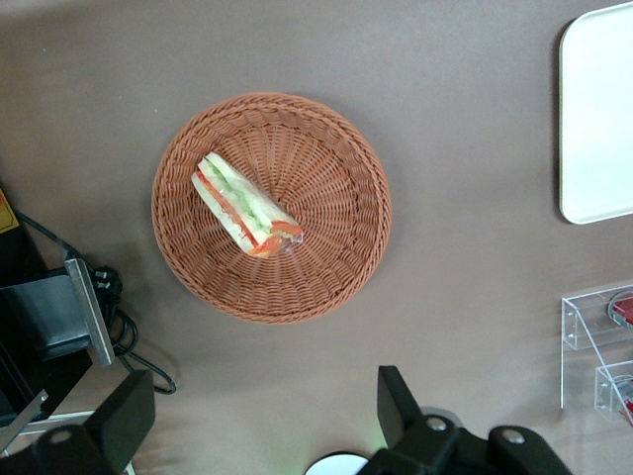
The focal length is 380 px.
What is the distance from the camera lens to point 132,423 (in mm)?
125

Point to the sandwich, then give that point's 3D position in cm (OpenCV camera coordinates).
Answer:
(245, 205), at (-8.1, -4.1, 42.1)

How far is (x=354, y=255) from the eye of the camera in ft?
1.702

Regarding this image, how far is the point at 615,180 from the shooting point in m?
0.523

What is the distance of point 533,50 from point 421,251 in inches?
11.26

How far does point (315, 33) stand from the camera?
1.481ft

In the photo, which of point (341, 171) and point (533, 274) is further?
point (533, 274)

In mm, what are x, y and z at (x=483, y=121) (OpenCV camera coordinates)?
(211, -156, 492)

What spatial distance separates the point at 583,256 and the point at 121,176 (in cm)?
66.2

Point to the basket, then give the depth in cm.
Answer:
(326, 257), 53.6 cm

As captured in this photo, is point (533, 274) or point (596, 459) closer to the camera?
point (533, 274)

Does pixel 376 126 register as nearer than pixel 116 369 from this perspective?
Yes

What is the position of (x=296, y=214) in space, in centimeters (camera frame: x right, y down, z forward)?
(-3.1, -3.8, 51.3)

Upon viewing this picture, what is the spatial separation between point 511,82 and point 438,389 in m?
0.476

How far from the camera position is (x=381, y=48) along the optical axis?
459 mm

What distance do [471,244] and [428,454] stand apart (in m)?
0.501

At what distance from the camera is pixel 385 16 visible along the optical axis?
1.469ft

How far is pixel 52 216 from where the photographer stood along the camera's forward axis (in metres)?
0.516

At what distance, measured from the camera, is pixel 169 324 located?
1.903 ft
